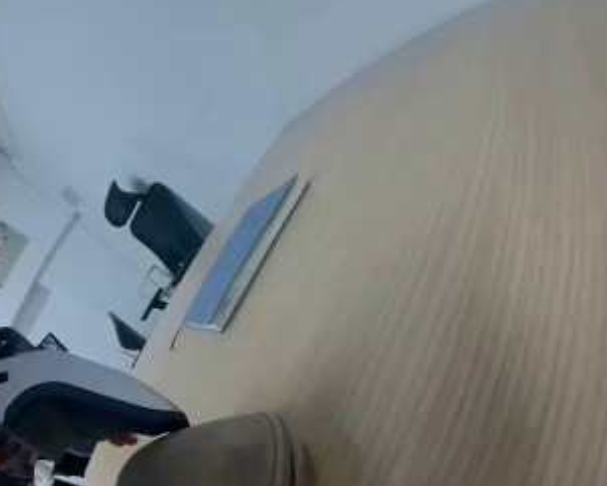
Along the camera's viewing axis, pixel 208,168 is 46.3 in out.
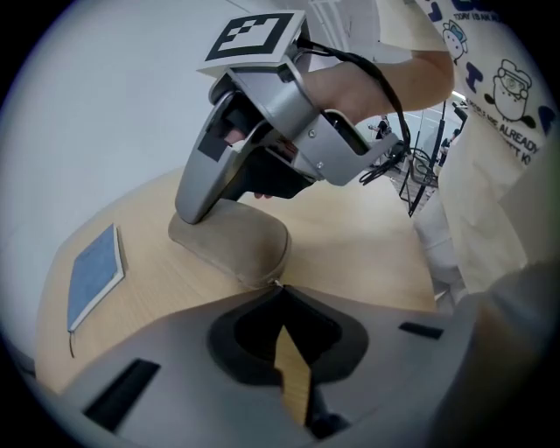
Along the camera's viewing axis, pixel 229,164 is 3.7 in out.
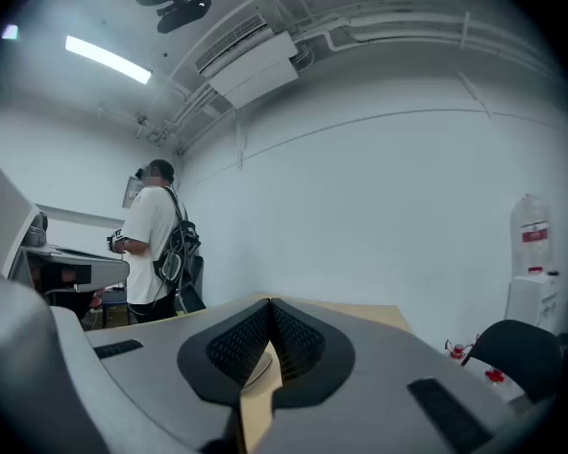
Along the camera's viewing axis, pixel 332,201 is 36.8 in out.
